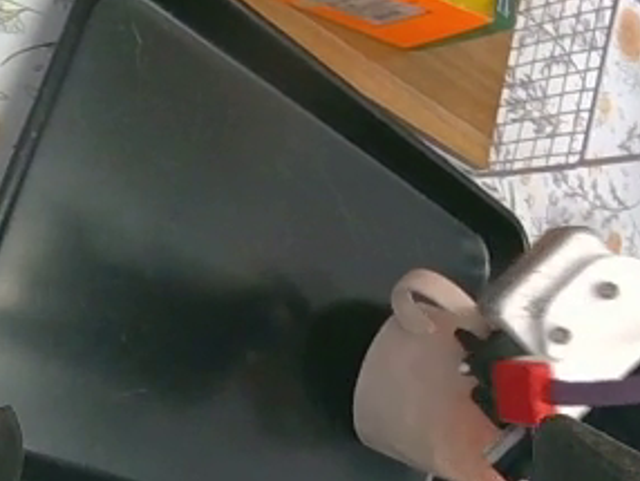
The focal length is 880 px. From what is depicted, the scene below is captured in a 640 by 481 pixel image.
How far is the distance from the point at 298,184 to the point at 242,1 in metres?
0.101

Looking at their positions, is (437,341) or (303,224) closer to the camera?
(437,341)

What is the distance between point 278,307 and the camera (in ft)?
1.513

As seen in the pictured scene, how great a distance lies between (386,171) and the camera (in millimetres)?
517

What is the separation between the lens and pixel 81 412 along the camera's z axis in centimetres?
38.2

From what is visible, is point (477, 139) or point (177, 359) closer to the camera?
point (177, 359)

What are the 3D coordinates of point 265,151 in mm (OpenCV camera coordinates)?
(-28, -45, 456)

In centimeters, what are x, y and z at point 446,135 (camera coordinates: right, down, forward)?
(7.5, -6.2, 53.4)

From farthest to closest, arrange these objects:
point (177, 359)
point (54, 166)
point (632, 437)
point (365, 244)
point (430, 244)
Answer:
point (430, 244) → point (365, 244) → point (177, 359) → point (54, 166) → point (632, 437)

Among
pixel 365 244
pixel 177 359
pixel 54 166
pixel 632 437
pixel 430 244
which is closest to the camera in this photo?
pixel 632 437

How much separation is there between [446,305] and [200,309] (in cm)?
12.2

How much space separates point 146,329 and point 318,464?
136 mm

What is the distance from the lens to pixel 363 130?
0.489 m

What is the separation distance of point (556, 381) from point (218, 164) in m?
0.225

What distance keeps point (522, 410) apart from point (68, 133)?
22.8cm

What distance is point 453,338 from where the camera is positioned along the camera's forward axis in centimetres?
43.7

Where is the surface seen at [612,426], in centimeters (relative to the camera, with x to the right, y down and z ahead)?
(10.5, 6.7, 31.6)

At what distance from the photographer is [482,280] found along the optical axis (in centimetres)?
57.8

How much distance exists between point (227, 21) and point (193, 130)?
0.053 m

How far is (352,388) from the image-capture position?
498 millimetres

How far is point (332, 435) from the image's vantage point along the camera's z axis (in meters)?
0.486

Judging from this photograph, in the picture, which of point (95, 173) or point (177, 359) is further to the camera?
point (177, 359)

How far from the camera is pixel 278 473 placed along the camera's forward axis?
1.506 ft
